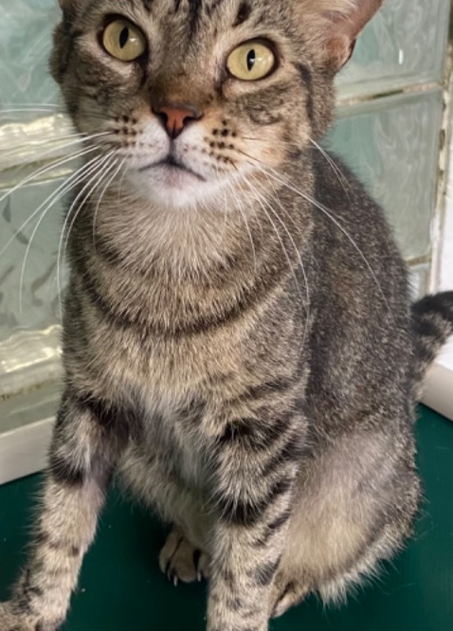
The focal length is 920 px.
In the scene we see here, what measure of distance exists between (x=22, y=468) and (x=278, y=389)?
429mm

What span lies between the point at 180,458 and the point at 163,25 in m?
0.38

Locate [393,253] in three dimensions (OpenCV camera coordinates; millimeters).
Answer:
(184, -68, 1010)

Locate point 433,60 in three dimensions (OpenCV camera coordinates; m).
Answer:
(0.32, -0.39, 1.40)

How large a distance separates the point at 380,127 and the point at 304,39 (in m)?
0.64

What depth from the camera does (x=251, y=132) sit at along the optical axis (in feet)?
2.31

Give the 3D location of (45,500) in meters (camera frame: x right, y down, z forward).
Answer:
(-0.17, 0.17, 0.85)

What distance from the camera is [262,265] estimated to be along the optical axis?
0.79 metres

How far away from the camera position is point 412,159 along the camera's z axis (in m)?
1.45

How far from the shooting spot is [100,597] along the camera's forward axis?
0.91 m

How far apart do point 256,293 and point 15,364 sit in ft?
1.81

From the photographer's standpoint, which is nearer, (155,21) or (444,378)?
(155,21)

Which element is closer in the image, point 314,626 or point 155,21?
point 155,21

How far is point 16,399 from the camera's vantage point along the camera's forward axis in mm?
1241

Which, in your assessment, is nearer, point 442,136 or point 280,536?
point 280,536

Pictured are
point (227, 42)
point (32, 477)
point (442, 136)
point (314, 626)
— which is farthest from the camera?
point (442, 136)

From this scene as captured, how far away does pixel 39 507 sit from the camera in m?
0.86

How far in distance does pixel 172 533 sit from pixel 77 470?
0.55ft

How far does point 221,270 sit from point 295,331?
0.08 m

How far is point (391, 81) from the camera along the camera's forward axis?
4.50ft

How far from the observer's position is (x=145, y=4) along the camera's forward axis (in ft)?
2.41

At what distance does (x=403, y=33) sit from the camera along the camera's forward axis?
135cm

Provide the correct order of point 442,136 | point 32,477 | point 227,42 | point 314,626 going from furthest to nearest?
point 442,136
point 32,477
point 314,626
point 227,42
